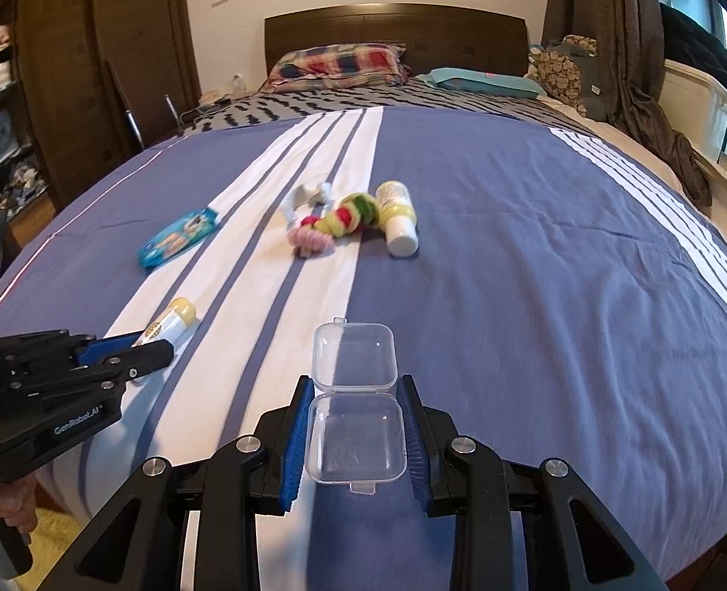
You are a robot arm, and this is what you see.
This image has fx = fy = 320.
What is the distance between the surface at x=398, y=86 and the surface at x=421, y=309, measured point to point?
1.307m
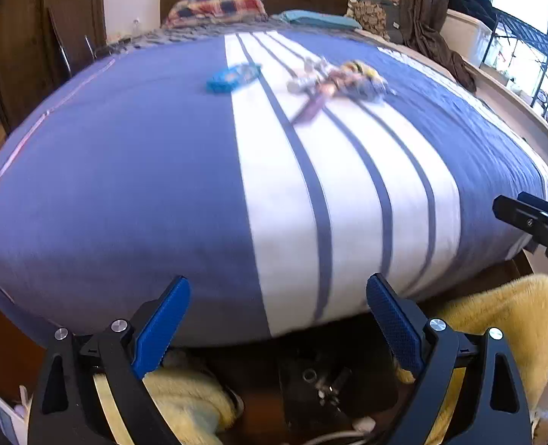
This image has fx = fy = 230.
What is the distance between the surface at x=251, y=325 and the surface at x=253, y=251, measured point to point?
0.082m
